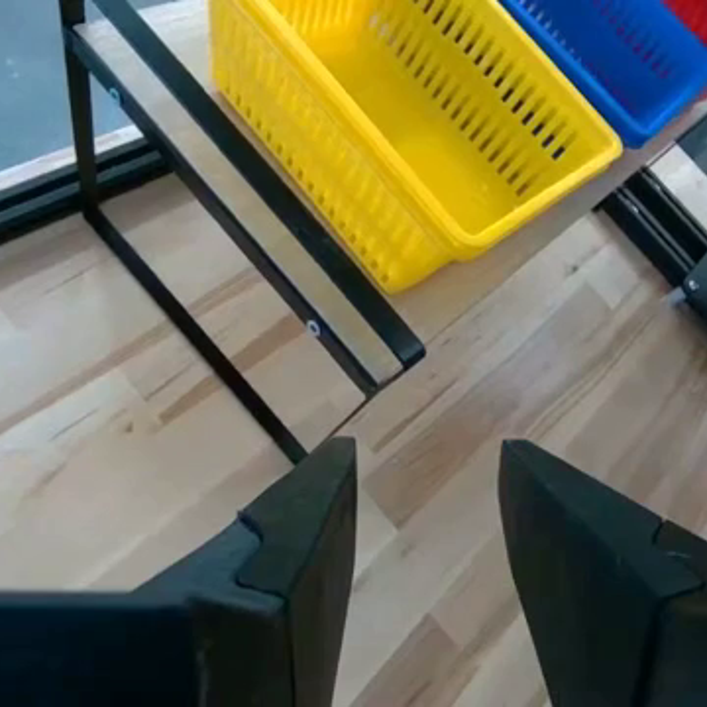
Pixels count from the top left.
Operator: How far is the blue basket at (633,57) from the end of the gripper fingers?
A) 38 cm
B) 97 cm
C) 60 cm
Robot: A) 38 cm
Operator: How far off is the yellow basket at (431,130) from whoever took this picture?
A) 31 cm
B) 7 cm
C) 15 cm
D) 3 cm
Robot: A) 31 cm
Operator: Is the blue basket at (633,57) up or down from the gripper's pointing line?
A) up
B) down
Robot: A) up
